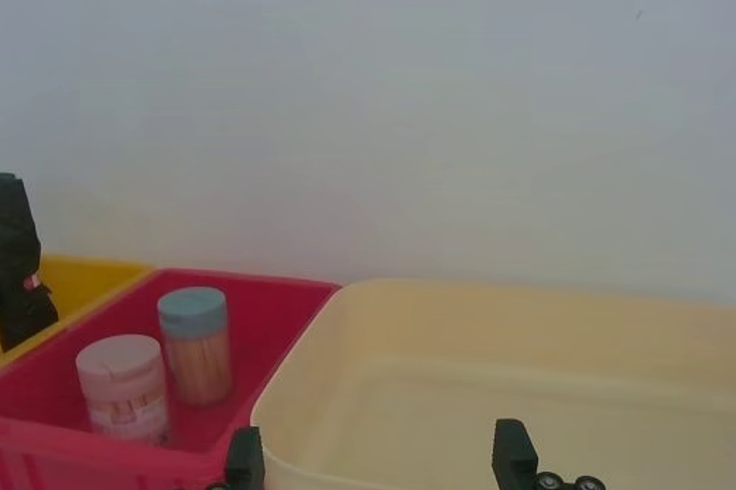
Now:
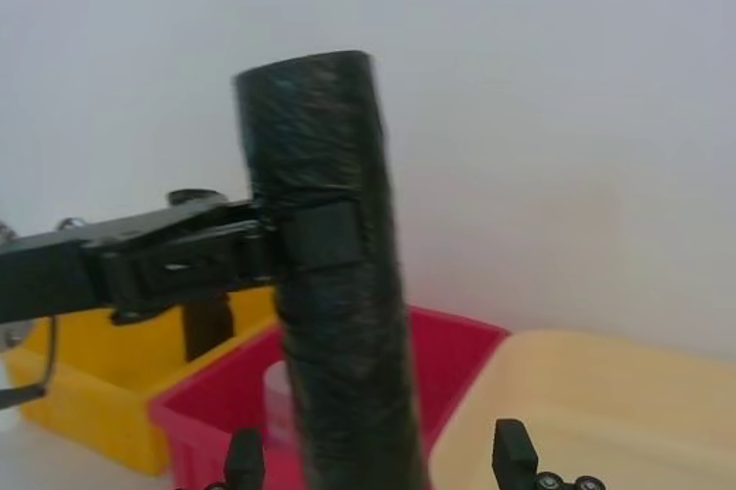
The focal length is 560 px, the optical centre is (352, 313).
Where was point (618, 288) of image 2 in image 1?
[436, 233]
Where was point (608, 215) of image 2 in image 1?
[417, 163]
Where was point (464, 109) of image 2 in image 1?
[268, 69]
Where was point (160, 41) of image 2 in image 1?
out of view
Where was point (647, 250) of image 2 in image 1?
[456, 194]
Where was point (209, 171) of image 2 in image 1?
[11, 156]
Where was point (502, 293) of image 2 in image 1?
[333, 250]
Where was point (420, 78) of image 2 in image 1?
[220, 39]
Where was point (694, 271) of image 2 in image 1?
[498, 209]
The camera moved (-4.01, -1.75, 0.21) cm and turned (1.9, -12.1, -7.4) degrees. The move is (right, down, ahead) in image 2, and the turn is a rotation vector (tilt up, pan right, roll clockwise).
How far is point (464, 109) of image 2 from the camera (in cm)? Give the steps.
In image 1: (268, 69)
Lens distortion: small
Corrected for the turn = (268, 69) rotated by (-1.9, 12.1, 7.4) degrees = (417, 91)
Shift in x = 417 - 464 = -47 px
Pixels from centre = 417 - 352 = 65 px
Depth = (focal length * move right - pixels from centre * move ahead) / shift = (560 * (-4.01) - 65 * 0.21) / (-47) = (-2245.6 - 13.65) / (-47) = -2259.25 / (-47) = 48.1 cm
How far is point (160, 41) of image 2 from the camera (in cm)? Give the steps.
In image 1: out of view, so can't triangulate
Depth ~ 60.6 cm
